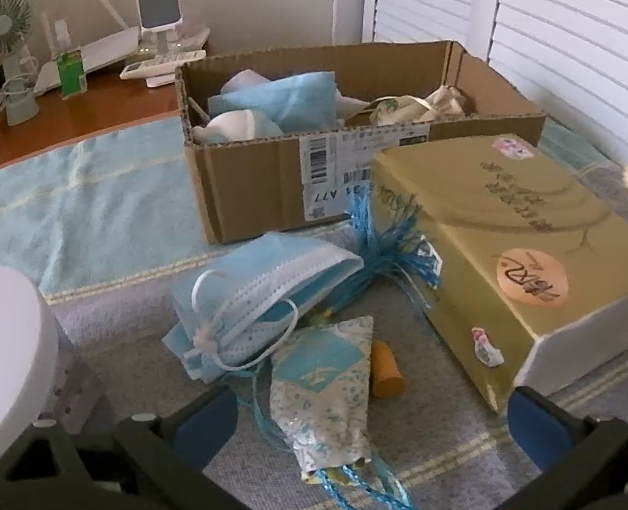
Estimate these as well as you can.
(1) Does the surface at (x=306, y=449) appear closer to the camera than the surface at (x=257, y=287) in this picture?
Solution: Yes
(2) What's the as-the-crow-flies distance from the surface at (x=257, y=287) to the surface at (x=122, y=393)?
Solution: ~8.5 cm
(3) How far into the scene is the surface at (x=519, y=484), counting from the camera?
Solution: ~15.3 cm
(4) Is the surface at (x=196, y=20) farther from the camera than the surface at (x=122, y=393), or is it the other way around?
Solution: The surface at (x=196, y=20)
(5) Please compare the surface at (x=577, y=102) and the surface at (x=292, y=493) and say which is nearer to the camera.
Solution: The surface at (x=292, y=493)
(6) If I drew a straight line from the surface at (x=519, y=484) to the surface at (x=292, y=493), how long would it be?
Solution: ~9.1 cm
